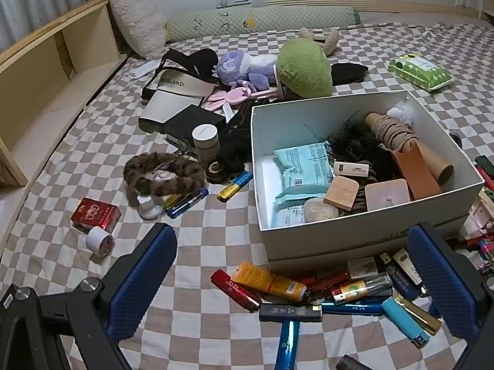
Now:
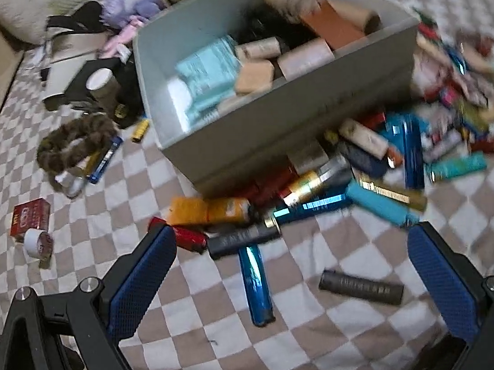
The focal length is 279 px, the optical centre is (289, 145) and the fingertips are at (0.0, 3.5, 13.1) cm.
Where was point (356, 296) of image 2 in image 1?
out of view
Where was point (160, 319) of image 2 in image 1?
[194, 347]
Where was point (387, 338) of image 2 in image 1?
out of view
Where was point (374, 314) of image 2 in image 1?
out of view
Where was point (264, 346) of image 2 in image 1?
out of view
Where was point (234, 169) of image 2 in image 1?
[304, 260]
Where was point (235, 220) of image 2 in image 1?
[291, 298]
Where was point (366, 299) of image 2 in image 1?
out of view
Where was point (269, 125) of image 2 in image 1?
[345, 239]
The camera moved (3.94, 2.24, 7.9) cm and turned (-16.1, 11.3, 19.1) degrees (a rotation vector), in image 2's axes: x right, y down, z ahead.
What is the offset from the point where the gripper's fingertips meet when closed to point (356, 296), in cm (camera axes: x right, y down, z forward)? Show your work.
In image 1: out of view, so can't triangulate
Depth by eye ≈ 22.4 cm
Right of the camera ≈ 6.2 cm
Down from the camera ≈ 13.9 cm
From the fingertips = (right, down, depth) - fingertips = (6.2, 13.9, 22.4) - (0.0, 3.5, 13.1) = (6.2, 10.4, 9.3) cm
Between the fingers? no
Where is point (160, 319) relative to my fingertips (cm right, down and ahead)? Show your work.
In image 1: (194, 347)
Lens distortion: too large to triangulate
Depth by eye ≈ 22.9 cm
Right of the camera ≈ -13.7 cm
Down from the camera ≈ 18.5 cm
From the fingertips = (right, down, depth) - fingertips = (-13.7, 18.5, 22.9) - (0.0, 3.5, 13.1) = (-13.7, 15.0, 9.8) cm
Between the fingers? no
